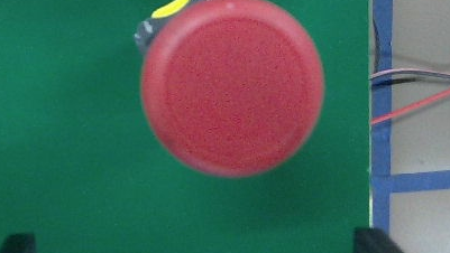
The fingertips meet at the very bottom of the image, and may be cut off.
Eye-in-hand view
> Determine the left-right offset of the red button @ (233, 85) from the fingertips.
1 centimeter to the right
